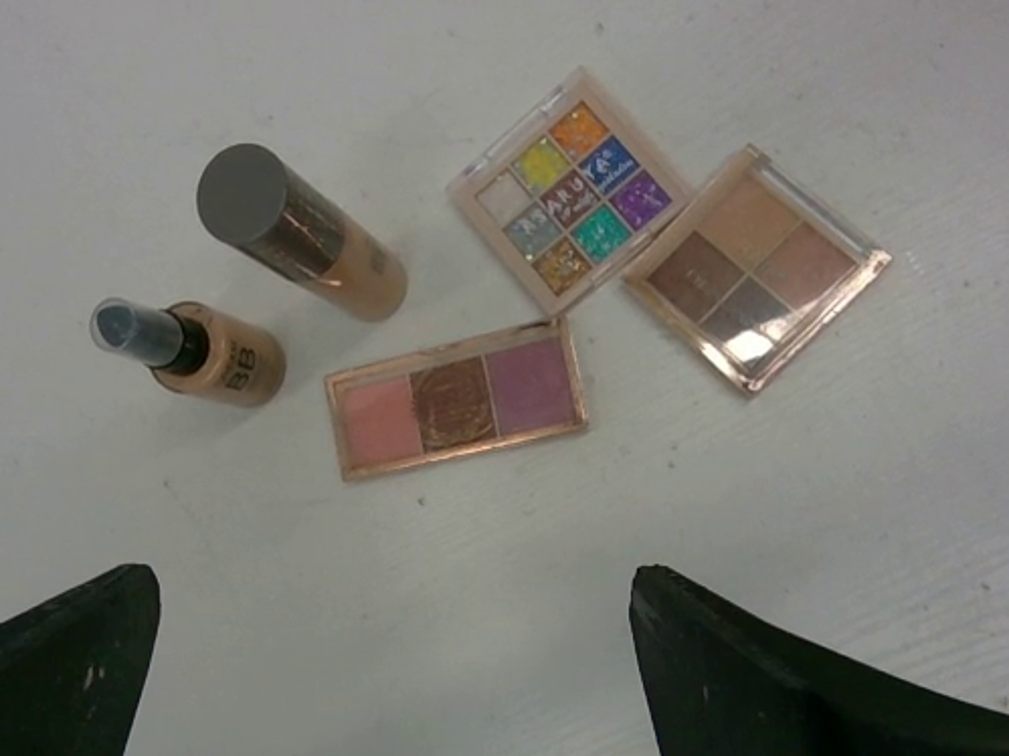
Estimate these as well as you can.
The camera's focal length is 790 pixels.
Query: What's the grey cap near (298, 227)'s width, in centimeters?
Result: approximately 2.7 centimeters
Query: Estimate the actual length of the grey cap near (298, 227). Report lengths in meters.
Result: approximately 0.050 meters
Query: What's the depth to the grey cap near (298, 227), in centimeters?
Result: approximately 24.1 centimeters
